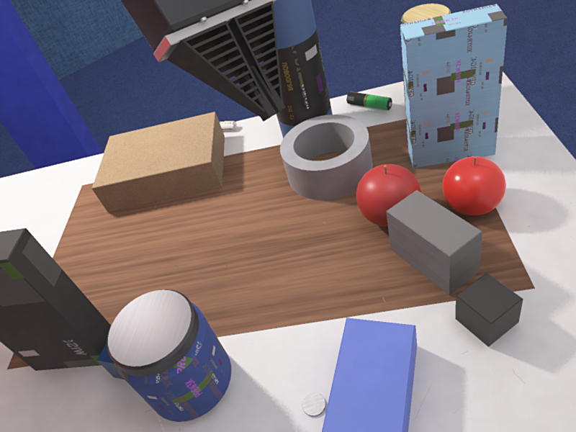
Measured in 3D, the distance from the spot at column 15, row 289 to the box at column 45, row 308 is 32 mm.
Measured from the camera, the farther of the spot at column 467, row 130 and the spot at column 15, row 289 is the spot at column 467, row 130.
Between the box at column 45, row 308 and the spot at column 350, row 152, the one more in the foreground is the box at column 45, row 308.
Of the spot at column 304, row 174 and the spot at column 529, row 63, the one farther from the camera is the spot at column 529, row 63.
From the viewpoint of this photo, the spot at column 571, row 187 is 527 mm away.
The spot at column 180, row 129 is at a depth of 700 mm.
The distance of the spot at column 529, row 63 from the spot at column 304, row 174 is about 2162 mm.
